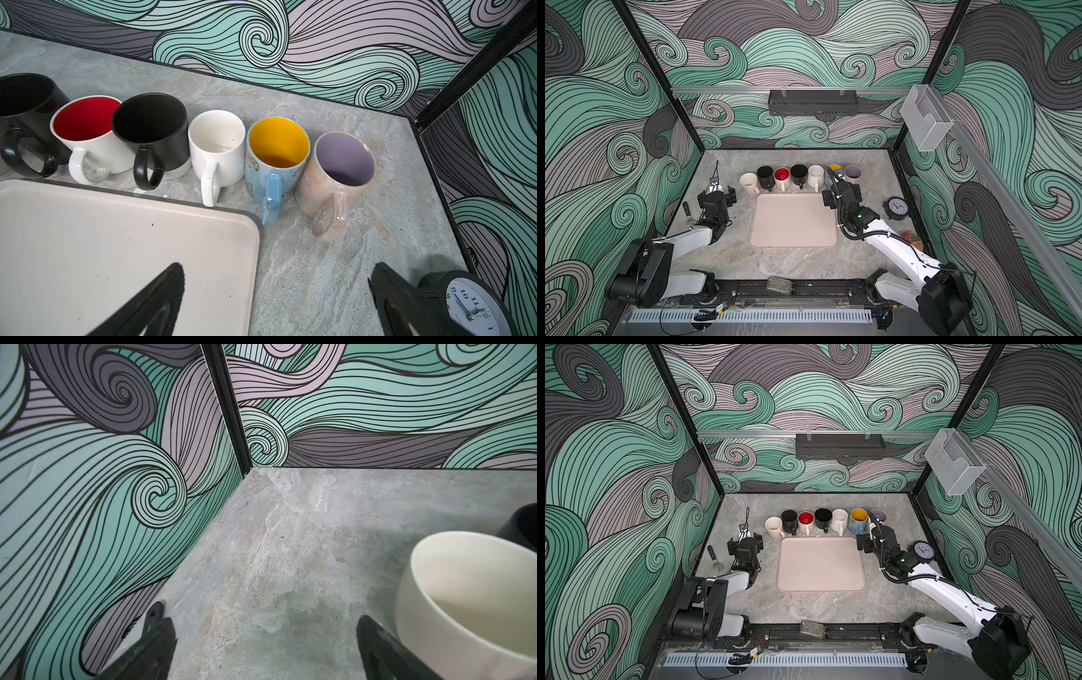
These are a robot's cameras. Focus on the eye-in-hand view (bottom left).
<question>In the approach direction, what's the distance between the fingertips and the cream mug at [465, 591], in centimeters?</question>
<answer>It's 6.4 cm.</answer>
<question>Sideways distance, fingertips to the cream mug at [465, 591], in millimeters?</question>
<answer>Roughly 188 mm to the right.</answer>
